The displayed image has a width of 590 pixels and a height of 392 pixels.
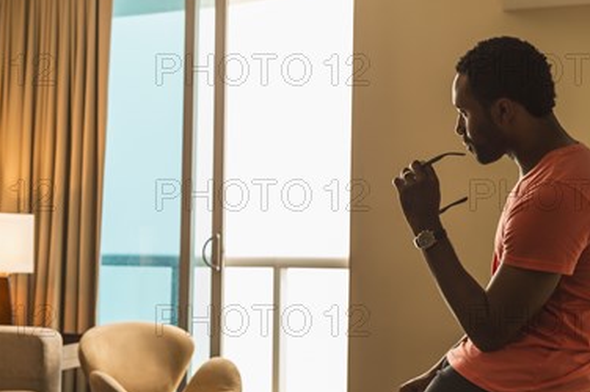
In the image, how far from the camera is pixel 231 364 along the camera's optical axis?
3.77 metres

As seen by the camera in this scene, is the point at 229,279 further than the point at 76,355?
Yes

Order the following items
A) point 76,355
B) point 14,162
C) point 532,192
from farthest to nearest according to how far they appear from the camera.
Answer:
point 14,162
point 76,355
point 532,192

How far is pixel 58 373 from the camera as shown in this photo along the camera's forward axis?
366 cm

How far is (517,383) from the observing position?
53.0 inches

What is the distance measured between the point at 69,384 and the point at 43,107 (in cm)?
171

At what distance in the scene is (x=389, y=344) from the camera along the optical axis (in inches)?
158

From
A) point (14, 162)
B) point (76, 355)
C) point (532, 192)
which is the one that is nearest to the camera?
point (532, 192)

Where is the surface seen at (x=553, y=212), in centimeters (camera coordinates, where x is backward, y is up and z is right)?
(-129, -3, 44)

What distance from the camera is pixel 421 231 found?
146 centimetres

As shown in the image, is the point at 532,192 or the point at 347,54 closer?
the point at 532,192

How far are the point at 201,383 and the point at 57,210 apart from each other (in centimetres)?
160

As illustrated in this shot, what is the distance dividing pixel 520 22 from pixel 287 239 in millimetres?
1863

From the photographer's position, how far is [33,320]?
15.4 ft

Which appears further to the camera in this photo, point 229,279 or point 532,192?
point 229,279

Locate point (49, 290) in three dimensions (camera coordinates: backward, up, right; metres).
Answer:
(-4.66, -0.58, -1.49)

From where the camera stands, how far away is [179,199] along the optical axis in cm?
464

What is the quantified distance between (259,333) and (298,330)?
245mm

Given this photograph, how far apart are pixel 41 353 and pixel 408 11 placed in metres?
2.54

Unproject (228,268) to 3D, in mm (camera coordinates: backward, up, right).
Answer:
(-4842, -461, -421)

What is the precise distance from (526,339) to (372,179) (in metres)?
2.78

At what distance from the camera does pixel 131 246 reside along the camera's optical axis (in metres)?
4.72

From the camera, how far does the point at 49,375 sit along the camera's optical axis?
3.59 m
